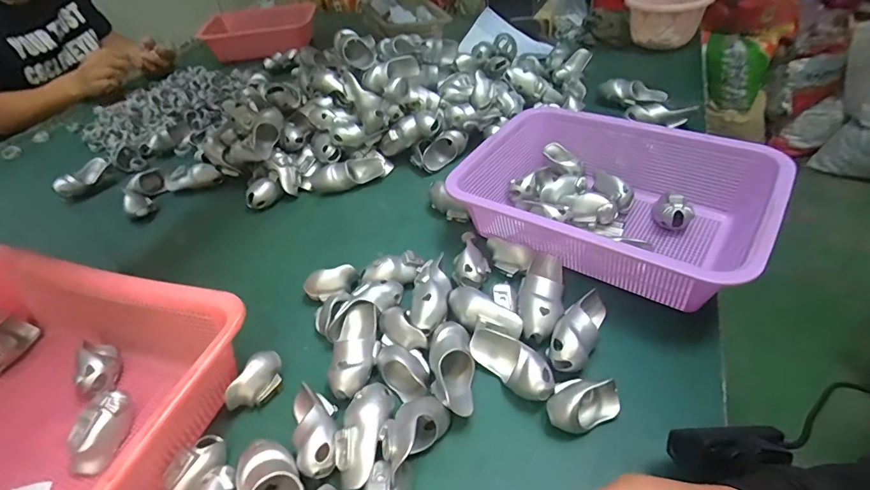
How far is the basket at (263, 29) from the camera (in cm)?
109.1
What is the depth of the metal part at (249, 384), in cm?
40.6
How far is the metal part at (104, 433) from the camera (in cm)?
38.2
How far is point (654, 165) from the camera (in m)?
0.458
